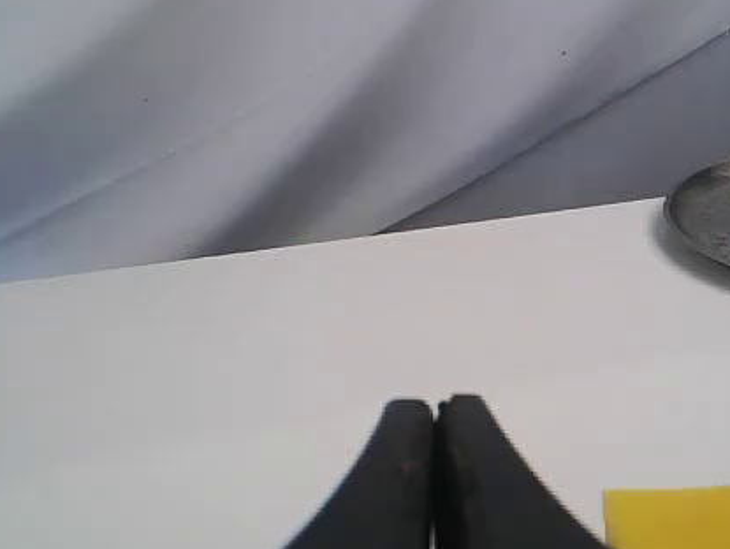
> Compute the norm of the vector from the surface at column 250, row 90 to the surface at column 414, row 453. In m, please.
0.638
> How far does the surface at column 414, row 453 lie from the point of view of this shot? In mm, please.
98
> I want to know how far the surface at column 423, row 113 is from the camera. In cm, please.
73.0
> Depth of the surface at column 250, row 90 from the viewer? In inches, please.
27.8
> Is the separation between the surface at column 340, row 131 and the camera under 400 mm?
No
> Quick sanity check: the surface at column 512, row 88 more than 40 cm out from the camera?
Yes
